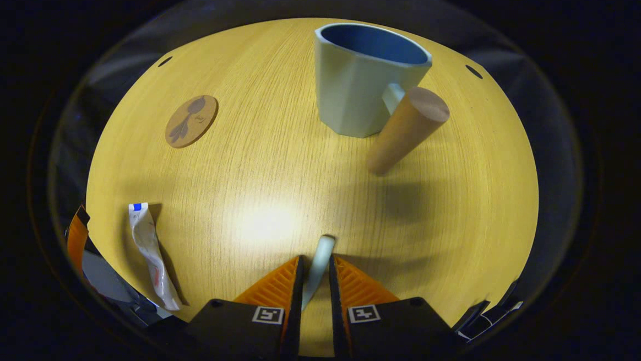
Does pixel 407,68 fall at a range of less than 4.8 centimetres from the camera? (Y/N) N
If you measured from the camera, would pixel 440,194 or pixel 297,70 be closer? pixel 440,194
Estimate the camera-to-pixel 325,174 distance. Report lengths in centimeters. 15.5
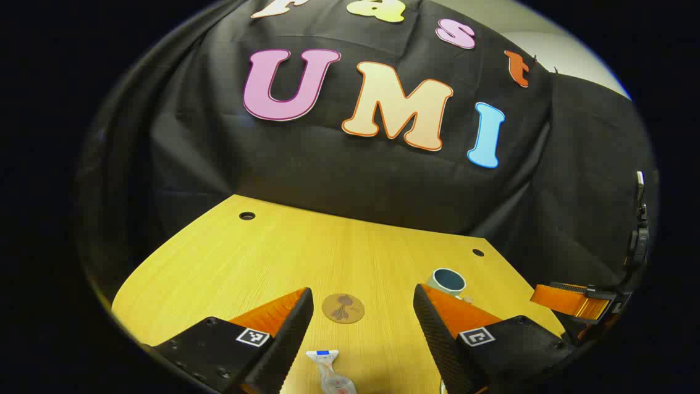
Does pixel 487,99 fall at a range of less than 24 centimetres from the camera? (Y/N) N
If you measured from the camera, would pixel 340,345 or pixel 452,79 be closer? pixel 340,345
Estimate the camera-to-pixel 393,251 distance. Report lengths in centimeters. 53.2
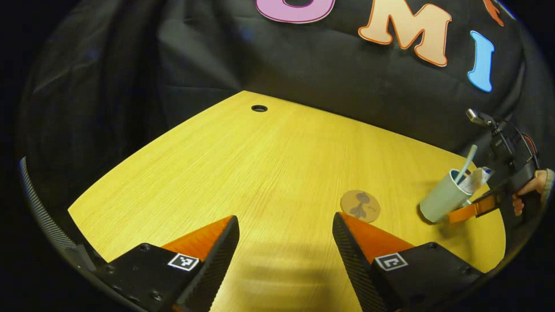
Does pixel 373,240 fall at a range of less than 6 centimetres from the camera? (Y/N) N
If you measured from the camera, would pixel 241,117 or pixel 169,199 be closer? pixel 169,199
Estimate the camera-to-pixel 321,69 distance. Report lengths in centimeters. 51.5
